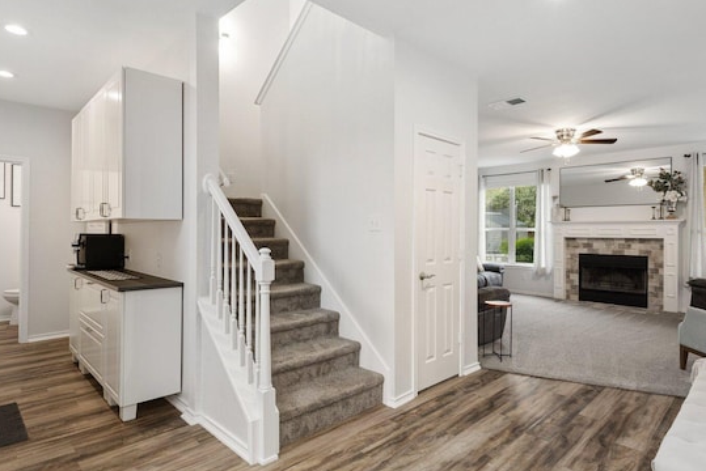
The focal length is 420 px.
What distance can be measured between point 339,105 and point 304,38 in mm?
927

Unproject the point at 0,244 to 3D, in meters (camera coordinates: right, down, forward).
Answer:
(-4.81, 0.12, 5.86)

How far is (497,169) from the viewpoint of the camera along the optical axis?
8.98 m

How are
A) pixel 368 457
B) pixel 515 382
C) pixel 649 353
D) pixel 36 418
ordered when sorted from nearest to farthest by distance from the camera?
pixel 368 457, pixel 36 418, pixel 515 382, pixel 649 353

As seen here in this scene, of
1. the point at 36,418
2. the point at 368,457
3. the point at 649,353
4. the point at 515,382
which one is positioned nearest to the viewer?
the point at 368,457

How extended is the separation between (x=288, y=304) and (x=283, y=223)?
0.95 m

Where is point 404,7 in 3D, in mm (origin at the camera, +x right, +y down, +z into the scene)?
(321, -1432, 2628)

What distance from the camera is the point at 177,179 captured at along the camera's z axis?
2.95 metres

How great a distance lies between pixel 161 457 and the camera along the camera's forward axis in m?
2.36

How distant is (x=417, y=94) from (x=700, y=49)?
89.4 inches

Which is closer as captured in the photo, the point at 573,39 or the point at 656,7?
the point at 656,7

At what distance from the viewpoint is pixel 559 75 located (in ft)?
12.5

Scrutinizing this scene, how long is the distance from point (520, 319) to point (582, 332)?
0.88m

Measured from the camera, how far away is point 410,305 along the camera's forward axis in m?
3.12

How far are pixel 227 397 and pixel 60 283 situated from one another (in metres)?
3.61

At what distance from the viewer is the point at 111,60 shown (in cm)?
354

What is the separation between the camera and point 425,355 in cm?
328

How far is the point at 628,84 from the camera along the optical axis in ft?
13.2

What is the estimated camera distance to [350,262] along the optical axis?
131 inches

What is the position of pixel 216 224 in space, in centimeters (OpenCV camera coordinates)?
(-88, -7, 275)

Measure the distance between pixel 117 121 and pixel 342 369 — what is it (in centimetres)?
233

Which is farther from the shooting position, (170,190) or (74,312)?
(74,312)

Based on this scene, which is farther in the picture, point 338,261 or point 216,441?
point 338,261
